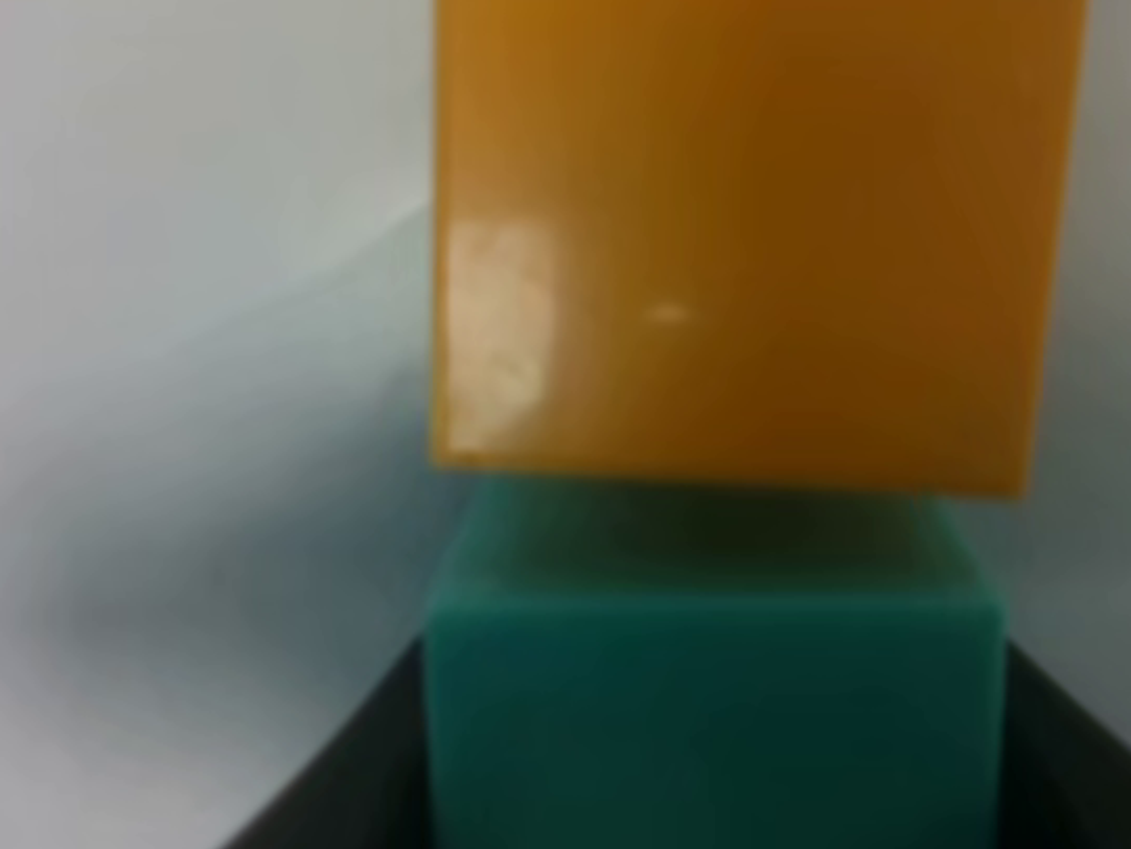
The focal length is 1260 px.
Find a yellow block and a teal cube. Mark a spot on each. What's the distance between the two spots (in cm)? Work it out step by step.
Yellow block: pixel (755, 103), depth ≈ 8.1 cm
Teal cube: pixel (686, 678), depth ≈ 9.2 cm
Gap in the image plane ≈ 4.0 cm
Depth gap = 9.2 - 8.1 = 1.1 cm
Total distance = sqrt(gap in the image plane^2 + depth gap^2) = sqrt(4.0^2 + 1.1^2) = 4.1 cm
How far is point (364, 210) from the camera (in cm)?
12.2
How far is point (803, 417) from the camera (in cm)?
8.4
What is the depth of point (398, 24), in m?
0.118
